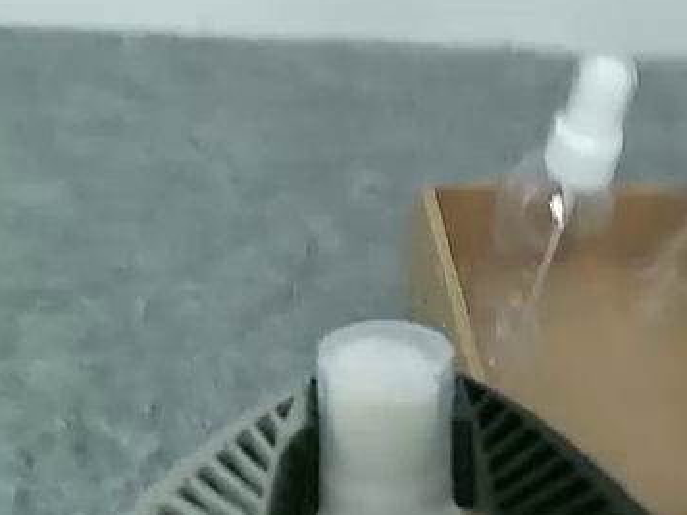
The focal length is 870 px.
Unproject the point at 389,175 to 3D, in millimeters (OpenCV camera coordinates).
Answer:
(21, -37, 397)

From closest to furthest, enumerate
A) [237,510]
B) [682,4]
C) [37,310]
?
[237,510] → [37,310] → [682,4]

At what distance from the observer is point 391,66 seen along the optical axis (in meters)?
0.447

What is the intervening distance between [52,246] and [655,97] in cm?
32.2

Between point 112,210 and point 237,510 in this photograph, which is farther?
point 112,210

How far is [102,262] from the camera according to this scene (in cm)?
35.7

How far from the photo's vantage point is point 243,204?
38.1cm

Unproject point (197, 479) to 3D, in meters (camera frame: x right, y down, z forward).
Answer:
(-0.017, 0.026, 0.103)

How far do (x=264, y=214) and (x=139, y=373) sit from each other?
9.0 cm

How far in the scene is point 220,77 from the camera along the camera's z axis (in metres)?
0.431

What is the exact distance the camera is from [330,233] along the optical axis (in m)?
0.375

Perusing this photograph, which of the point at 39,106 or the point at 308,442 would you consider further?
the point at 39,106

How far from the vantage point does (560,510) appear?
95 mm

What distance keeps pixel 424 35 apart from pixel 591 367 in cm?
22.6

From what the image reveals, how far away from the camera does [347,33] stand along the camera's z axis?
1.574 ft

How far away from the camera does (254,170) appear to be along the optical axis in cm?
39.5

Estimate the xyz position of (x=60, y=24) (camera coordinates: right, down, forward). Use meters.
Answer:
(-0.142, -0.118, 0.461)

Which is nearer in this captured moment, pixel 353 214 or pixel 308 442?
pixel 308 442

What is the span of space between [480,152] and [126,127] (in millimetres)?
161

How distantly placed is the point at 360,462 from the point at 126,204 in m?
0.272

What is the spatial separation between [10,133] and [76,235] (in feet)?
0.222

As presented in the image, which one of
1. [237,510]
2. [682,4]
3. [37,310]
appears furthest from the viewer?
[682,4]

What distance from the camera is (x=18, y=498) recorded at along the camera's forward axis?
0.297 m
